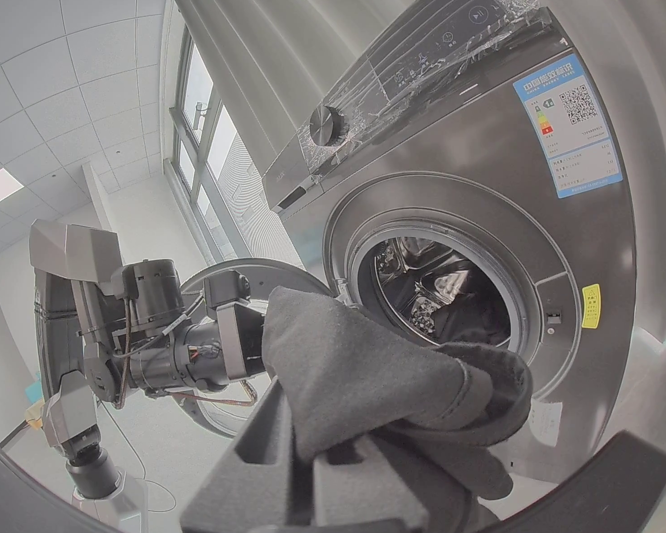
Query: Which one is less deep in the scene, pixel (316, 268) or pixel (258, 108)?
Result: pixel (316, 268)
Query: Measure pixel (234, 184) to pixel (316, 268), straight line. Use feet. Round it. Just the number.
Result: 7
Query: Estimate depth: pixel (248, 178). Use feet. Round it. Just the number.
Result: 7
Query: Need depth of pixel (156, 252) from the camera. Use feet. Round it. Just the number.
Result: 10
